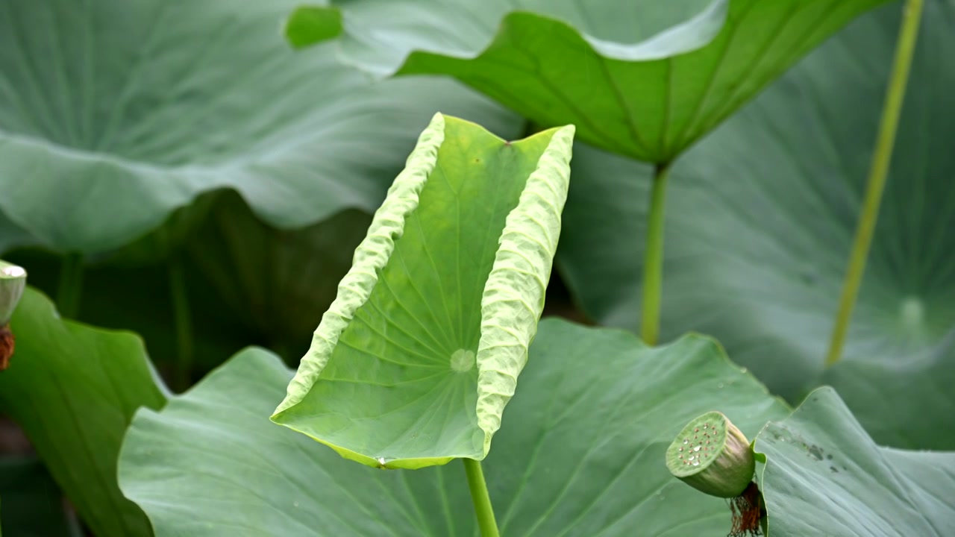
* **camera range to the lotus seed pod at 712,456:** 3.8 ft.
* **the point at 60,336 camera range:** 5.4 ft.
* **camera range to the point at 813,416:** 4.3 ft.
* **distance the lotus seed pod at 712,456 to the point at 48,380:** 2.8 ft.
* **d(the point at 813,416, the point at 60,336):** 2.7 ft.
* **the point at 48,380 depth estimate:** 5.5 ft.
